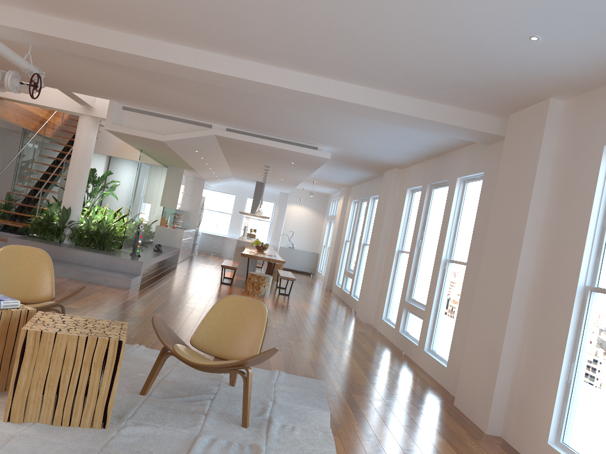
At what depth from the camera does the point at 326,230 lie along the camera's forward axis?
16.7 m

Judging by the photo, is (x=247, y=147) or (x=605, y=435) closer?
(x=605, y=435)

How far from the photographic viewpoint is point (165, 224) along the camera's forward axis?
12858 millimetres

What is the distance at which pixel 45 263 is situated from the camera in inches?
182

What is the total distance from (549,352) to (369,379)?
1.92 meters

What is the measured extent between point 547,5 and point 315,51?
1.90 metres

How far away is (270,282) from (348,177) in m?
3.19

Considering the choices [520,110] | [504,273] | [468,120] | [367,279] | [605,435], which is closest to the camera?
[605,435]

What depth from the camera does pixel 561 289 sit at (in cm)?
385

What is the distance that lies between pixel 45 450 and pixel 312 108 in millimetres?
4287

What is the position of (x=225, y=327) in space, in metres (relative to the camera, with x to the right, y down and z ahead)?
(-0.59, 0.78, 4.03)

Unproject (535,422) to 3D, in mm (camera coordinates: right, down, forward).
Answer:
(1706, 1436, 3854)

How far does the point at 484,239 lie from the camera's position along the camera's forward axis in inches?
208

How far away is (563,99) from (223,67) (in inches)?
116

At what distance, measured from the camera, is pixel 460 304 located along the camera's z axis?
18.2 feet

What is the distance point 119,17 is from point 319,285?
10.4 m

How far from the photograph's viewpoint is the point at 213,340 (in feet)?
13.1

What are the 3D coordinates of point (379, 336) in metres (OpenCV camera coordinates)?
(1.15, 1.66, 7.97)

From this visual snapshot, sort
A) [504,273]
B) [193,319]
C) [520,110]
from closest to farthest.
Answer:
[504,273]
[520,110]
[193,319]

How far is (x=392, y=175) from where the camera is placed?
9000 mm

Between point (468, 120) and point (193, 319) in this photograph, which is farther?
point (193, 319)

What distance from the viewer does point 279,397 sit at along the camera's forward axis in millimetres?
4135
